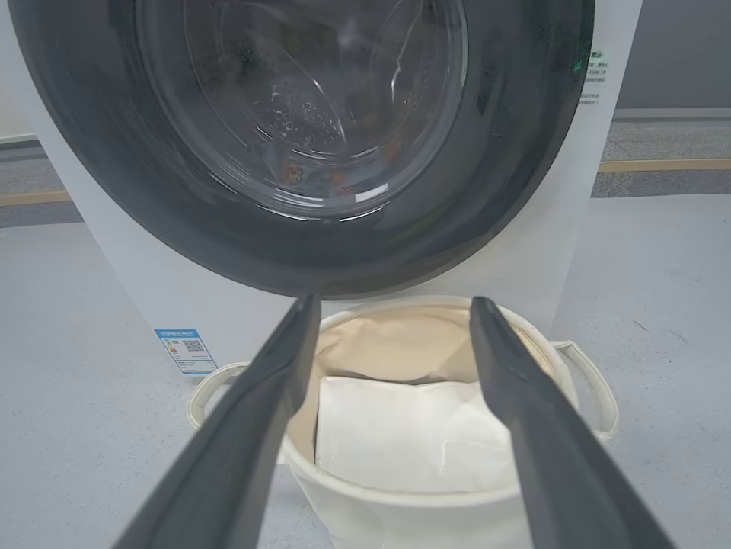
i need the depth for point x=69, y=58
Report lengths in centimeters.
~33 centimeters
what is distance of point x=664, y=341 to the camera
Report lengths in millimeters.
~646 millimeters
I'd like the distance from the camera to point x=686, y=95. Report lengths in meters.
~1.09 meters
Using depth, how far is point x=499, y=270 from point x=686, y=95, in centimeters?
~124 centimeters
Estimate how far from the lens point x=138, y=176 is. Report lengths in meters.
~0.39 meters
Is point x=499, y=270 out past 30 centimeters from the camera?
yes
